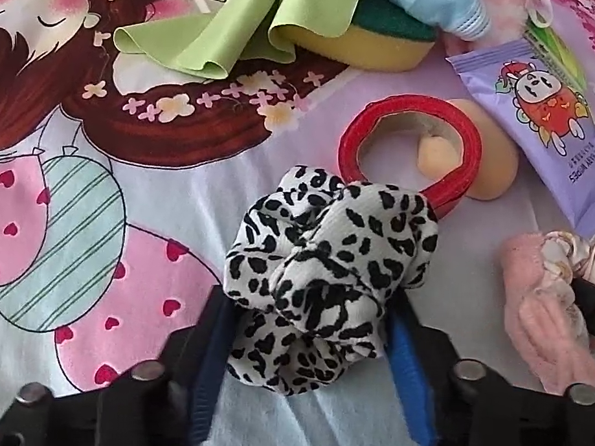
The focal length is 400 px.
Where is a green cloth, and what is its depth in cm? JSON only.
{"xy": [254, 2], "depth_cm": 16.3}
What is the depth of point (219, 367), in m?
0.094
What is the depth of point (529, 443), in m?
0.062
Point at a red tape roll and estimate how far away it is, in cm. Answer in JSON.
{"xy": [408, 151], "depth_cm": 17.3}
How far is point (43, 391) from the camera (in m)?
0.067
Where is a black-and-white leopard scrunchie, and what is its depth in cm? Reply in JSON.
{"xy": [331, 260], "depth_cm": 9.6}
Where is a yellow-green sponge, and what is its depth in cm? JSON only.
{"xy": [363, 41], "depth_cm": 17.4}
